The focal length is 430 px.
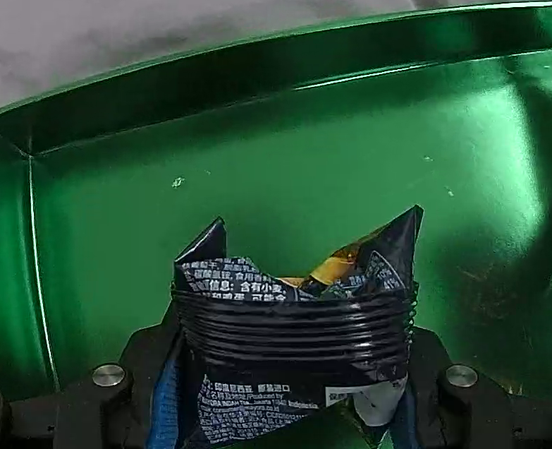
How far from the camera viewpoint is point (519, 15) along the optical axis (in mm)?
125

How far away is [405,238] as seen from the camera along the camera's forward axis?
89mm

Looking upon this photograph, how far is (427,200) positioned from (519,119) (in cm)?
5.1

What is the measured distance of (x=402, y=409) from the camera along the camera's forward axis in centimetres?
7.8

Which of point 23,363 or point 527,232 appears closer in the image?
point 23,363

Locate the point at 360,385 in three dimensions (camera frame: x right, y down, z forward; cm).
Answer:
(1.6, 3.1, 7.8)

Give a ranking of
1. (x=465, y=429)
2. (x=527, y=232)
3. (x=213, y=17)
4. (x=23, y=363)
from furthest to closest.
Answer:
(x=213, y=17)
(x=527, y=232)
(x=23, y=363)
(x=465, y=429)

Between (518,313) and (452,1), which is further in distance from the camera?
(452,1)

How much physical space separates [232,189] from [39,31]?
0.115 metres

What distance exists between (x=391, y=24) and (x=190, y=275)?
0.317 ft

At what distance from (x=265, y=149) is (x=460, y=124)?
0.068 metres

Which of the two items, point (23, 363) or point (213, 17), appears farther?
point (213, 17)

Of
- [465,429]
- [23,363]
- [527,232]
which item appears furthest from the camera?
[527,232]

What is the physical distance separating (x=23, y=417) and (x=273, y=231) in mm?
87

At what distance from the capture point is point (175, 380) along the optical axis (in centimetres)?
8.6

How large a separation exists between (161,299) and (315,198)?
5.6 centimetres

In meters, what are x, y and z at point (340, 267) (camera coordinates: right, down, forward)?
(0.014, 0.009, 0.092)

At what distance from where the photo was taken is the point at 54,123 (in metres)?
0.126

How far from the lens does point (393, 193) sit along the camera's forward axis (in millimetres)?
133

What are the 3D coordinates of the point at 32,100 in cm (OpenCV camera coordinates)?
(-7.6, -3.7, 11.5)

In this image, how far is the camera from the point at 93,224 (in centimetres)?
13.1

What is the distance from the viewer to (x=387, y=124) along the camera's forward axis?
0.137m

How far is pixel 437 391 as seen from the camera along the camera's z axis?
0.253 feet
